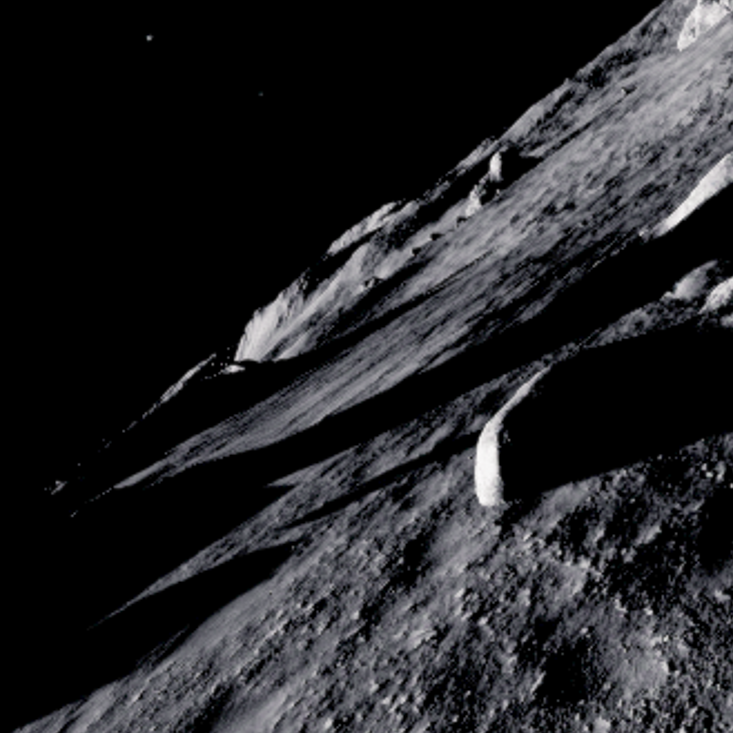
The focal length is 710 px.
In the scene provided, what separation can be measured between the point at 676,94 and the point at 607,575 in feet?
202

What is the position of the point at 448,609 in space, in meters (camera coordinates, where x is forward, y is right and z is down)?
(4.66, 0.57, 1.66)

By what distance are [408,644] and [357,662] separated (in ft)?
1.40

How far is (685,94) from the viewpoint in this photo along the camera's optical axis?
52.2 m

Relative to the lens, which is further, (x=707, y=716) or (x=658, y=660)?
(x=658, y=660)

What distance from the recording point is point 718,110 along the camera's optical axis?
116 feet

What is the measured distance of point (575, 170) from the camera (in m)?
59.5

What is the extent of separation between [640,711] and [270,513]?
8.51m

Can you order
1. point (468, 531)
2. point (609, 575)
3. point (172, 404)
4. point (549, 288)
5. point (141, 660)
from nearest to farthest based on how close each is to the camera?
point (609, 575) → point (468, 531) → point (141, 660) → point (549, 288) → point (172, 404)

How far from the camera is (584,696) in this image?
3.10 m

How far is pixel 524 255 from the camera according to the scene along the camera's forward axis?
31936mm

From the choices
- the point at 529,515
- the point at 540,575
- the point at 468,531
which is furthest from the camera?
the point at 468,531

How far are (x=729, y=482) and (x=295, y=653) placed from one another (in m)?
3.42

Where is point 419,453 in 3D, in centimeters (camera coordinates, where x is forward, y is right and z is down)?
(914, 71, 116)

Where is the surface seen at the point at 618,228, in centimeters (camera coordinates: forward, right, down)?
(2086, 735, -390)

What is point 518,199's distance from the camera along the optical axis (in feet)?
251

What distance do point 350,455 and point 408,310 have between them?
3230 centimetres

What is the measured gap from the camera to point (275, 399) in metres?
35.3

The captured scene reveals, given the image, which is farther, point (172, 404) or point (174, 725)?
point (172, 404)

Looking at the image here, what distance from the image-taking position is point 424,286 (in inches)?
2406

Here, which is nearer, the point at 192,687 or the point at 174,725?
the point at 174,725

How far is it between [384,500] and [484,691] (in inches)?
177

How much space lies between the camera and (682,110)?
45083 mm
